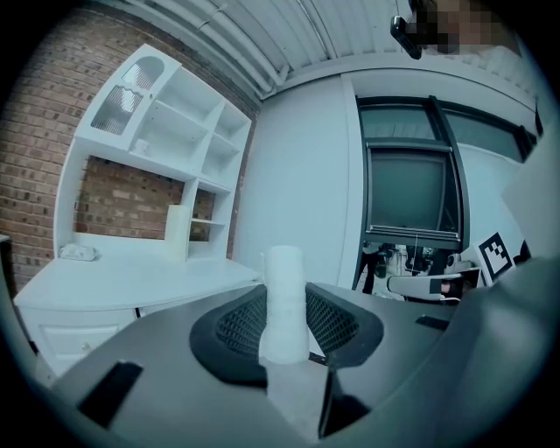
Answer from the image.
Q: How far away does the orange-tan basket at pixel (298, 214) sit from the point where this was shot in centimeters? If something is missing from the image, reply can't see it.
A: can't see it
Q: Point to a small white cylinder. If something is missing from the image, reply can't see it.
A: (284, 271)
